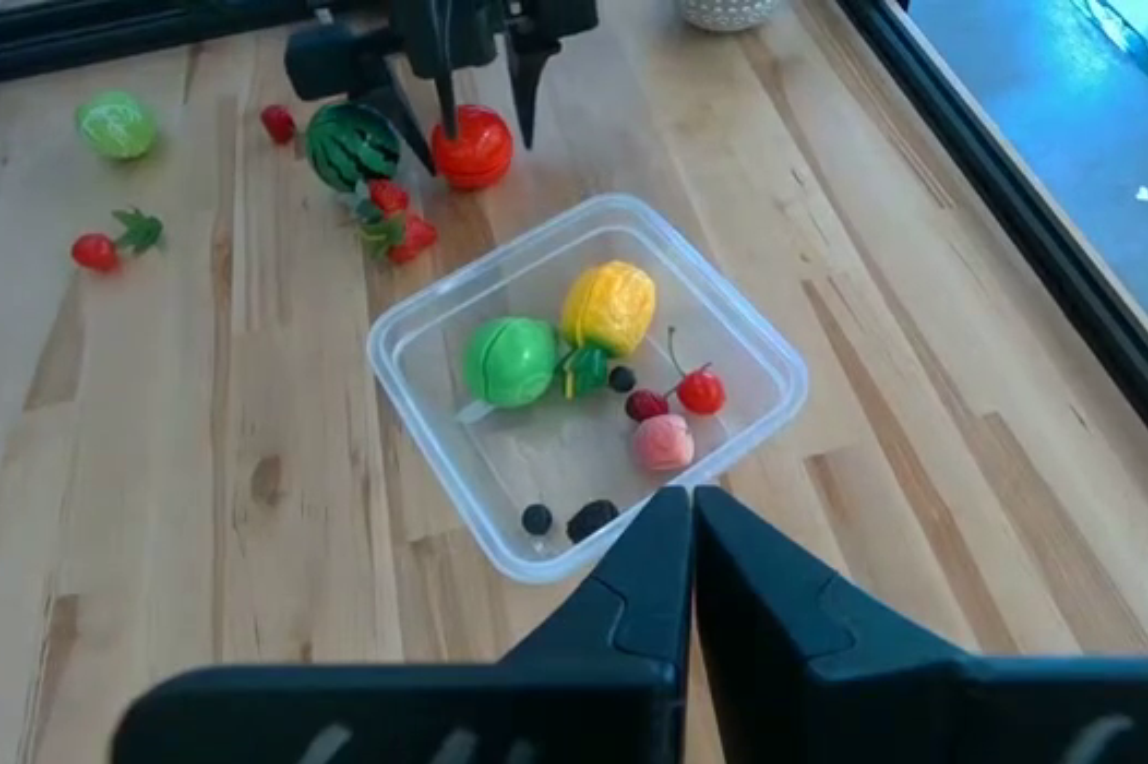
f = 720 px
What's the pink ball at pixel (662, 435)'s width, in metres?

0.031 metres

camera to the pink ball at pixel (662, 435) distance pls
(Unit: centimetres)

37.4 centimetres

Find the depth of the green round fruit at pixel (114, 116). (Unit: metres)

0.495 metres

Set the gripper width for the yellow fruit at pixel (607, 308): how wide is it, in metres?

0.047 metres

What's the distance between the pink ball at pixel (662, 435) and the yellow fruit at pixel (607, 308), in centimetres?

7.6 centimetres

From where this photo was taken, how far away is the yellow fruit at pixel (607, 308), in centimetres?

39.2 centimetres

